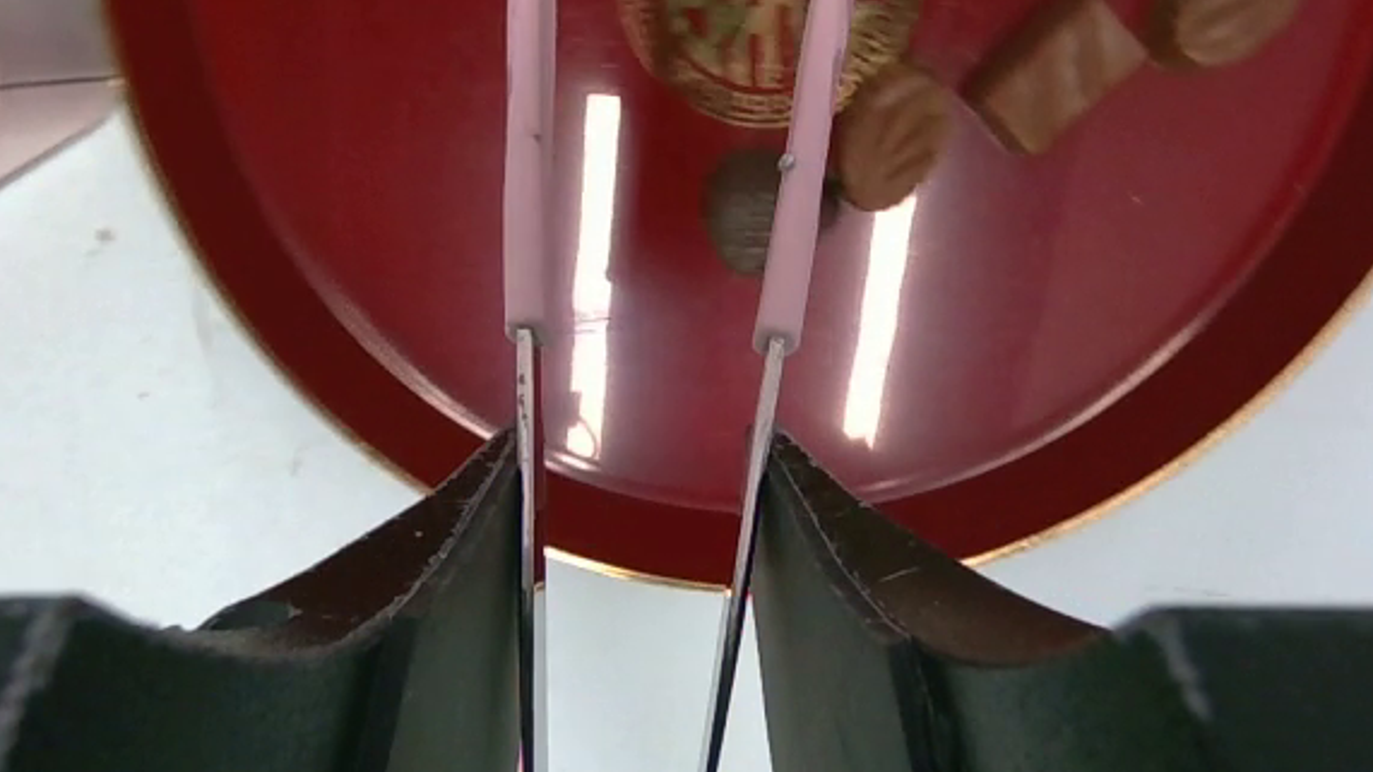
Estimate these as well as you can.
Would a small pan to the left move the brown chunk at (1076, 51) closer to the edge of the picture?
yes
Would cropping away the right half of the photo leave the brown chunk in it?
no
